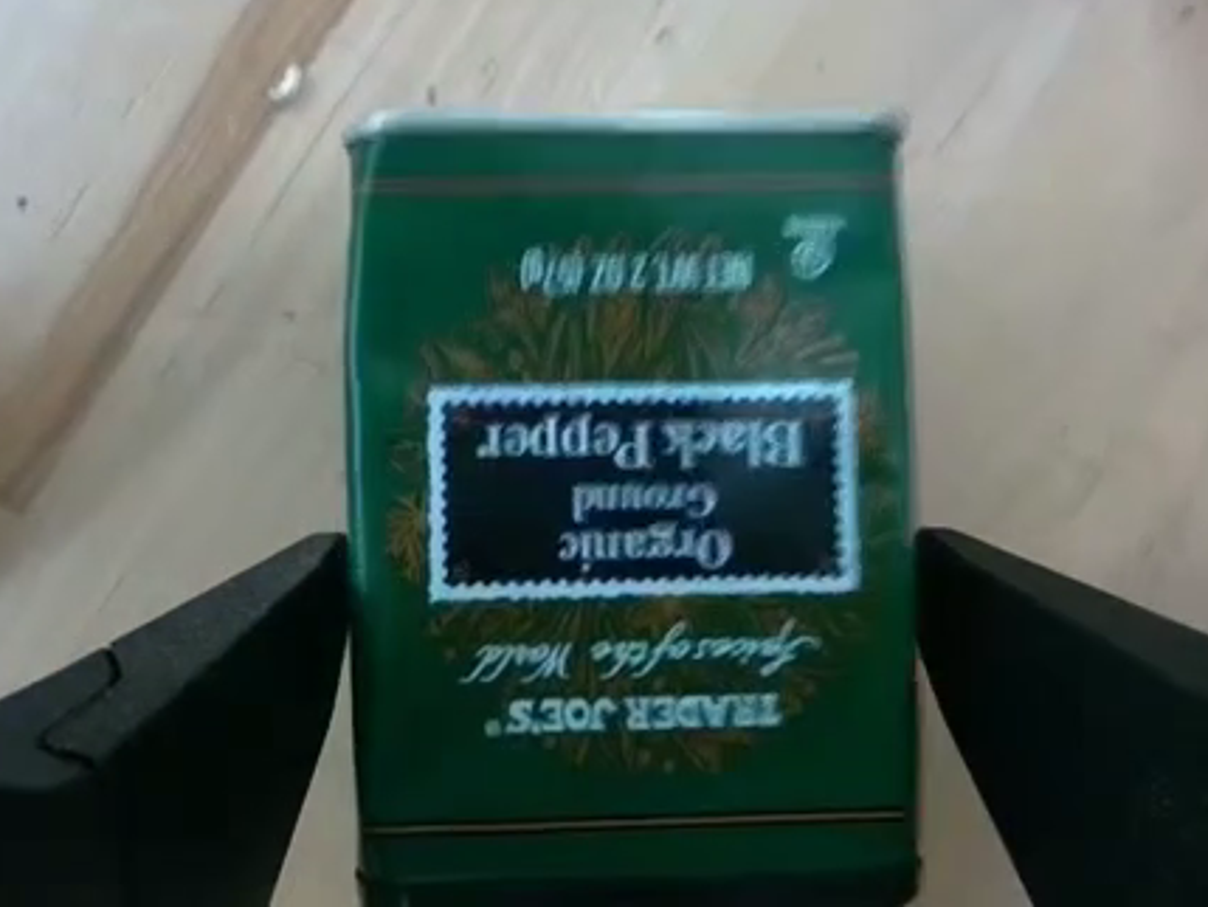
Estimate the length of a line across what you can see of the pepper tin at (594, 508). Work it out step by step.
Actual size ≈ 5.3 cm
Edge pixels: (350, 512), (911, 504)
Apparent size = √((911 - 350)² + (512 - 504)²) = 561 px
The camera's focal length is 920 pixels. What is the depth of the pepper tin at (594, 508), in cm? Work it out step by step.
Depth = focal length × actual size / apparent size = 920 × 5.3 / 561 = 8.7 cm
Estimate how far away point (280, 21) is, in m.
0.12
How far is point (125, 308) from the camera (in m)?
0.12
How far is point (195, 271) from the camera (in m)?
0.12
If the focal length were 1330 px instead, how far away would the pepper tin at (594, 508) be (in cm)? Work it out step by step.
Depth = focal length × actual size / apparent size = 1330 × 5.3 / 561 = 12.6 cm
